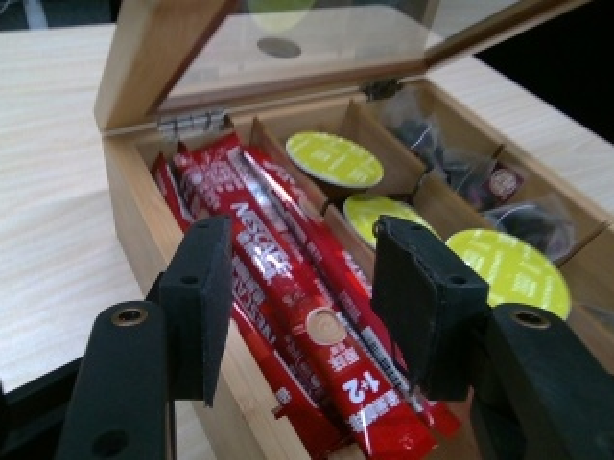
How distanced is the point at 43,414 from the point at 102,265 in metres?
0.19

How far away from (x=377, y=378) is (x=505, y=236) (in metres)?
0.10

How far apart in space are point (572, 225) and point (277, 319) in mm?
179

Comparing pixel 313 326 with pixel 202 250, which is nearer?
pixel 202 250

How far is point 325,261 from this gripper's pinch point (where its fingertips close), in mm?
61

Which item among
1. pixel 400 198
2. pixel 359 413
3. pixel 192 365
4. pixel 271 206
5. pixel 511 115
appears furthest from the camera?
pixel 511 115

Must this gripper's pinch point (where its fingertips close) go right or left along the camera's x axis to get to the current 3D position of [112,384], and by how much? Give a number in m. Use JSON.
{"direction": "left", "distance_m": 0.024}

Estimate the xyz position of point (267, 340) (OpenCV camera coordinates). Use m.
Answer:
(-0.015, 0.041, 0.153)

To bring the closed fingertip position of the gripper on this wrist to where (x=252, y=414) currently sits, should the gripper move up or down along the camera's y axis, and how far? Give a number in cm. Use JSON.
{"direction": "down", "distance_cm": 4.9}

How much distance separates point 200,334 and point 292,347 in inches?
3.33

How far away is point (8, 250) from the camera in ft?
0.72

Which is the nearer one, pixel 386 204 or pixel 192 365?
pixel 192 365

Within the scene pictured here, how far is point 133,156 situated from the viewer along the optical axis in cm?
18.6

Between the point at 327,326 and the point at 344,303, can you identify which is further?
the point at 344,303

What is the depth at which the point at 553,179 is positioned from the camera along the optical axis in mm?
252

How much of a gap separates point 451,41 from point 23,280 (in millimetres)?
280

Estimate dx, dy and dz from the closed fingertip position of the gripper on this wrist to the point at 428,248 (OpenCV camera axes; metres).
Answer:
(0.025, -0.004, -0.027)

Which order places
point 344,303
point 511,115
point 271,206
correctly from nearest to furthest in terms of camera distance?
point 344,303, point 271,206, point 511,115

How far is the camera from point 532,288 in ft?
0.59

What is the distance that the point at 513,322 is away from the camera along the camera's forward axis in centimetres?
6.7

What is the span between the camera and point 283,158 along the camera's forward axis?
0.695ft

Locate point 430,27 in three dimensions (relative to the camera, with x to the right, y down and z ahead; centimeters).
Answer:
(7.1, -11.7, 24.6)

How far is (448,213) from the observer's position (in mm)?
227

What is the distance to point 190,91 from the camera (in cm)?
19.3

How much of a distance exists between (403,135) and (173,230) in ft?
0.52

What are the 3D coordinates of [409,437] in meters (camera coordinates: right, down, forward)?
(0.032, 0.065, 0.133)

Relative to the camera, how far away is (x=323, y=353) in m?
0.14
